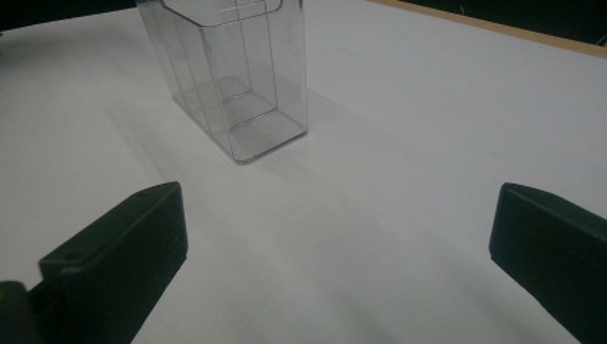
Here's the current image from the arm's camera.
Question: Where along the depth axis is the point at (297,129), counting from the camera?
Answer: ~22.4 centimetres.

Question: Where along the depth axis is the point at (239,121), counting from the camera?
Answer: ~19.3 centimetres.

Question: Where along the depth axis is the point at (584,283), counting from the camera?
Answer: ~6.4 centimetres.

Question: Where along the depth axis is the point at (120,85), counting from the camera?
Answer: ~29.8 centimetres.

Question: Where along the depth axis is the point at (385,166), counting from the camera?
Answer: ~19.9 centimetres.

Question: Where along the depth axis is the point at (487,43), counting from the camera?
Answer: ~34.5 centimetres.

